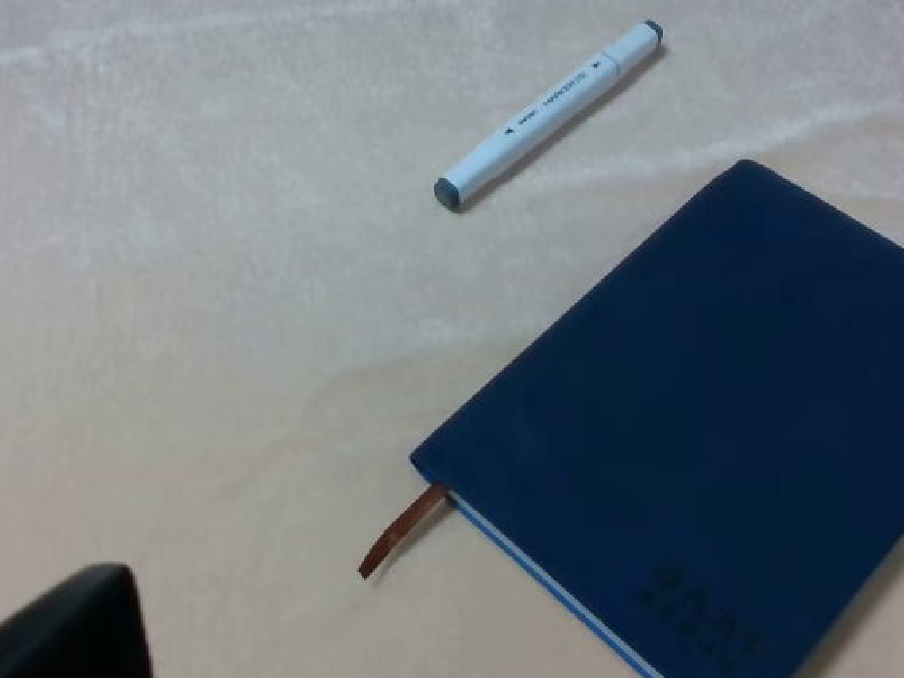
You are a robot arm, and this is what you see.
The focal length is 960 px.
**Question:** Are the fingertips left or right of the white pen seen at (545, 111) from this viewpoint?
**Answer:** Left

**Question:** Should the navy notebook seen at (725, 454) be moved right or left so that it lands in the horizontal middle of the photo?
**Answer:** Left

**Question:** Compared with the white pen seen at (545, 111), is the navy notebook seen at (725, 454) down or up in the picture?
**Answer:** Down

